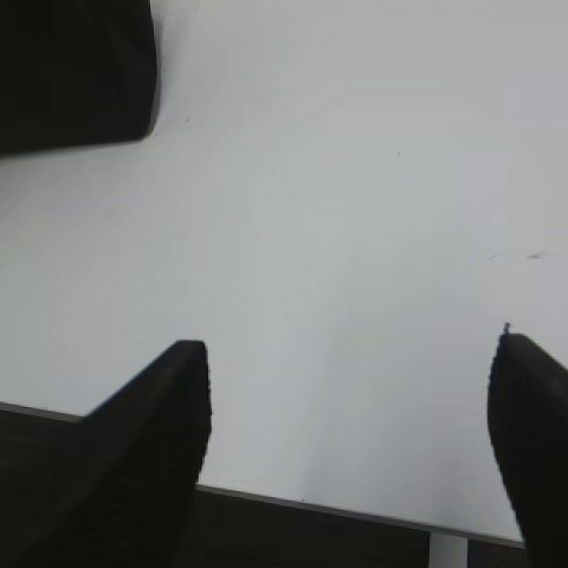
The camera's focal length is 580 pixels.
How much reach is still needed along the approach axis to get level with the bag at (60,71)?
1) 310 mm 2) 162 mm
1) 310 mm
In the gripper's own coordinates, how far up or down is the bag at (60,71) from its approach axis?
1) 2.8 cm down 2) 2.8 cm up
2) 2.8 cm up
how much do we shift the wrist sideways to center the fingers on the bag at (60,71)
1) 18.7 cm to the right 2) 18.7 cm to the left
2) 18.7 cm to the left
